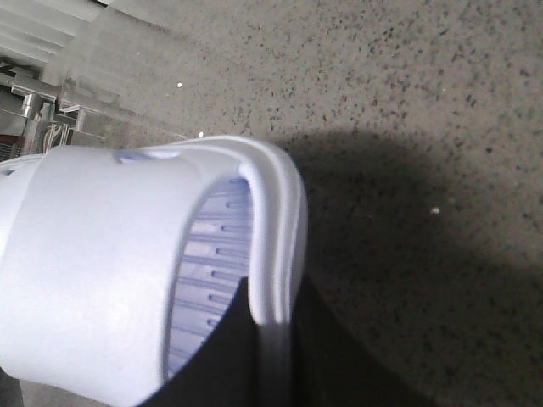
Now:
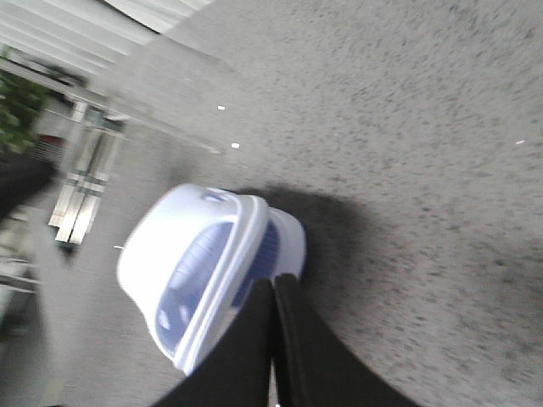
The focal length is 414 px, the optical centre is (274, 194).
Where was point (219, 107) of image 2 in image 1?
[175, 84]
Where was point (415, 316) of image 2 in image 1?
out of view
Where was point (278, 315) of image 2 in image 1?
on the gripper
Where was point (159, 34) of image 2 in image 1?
[106, 6]
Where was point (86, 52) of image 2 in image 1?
[32, 38]
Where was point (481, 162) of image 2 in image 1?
out of view
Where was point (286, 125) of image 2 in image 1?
[265, 102]
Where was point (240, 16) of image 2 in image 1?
out of view
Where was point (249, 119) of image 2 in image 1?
[214, 97]
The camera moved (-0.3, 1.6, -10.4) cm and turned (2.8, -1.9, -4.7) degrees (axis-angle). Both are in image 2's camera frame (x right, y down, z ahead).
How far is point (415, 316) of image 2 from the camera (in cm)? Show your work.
Match in image 1: out of view, so can't triangulate
Depth by eye ≈ 21.0 cm
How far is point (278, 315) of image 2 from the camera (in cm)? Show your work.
Match in image 1: it moves with the camera, so can't triangulate
Depth by eye ≈ 9.2 cm
